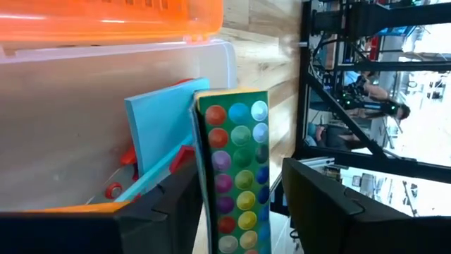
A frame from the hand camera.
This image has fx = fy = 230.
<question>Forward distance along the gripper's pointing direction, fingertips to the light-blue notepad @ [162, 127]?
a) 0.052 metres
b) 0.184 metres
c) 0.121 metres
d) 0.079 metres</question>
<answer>a</answer>
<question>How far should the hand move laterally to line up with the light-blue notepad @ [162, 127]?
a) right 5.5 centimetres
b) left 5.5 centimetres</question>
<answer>b</answer>
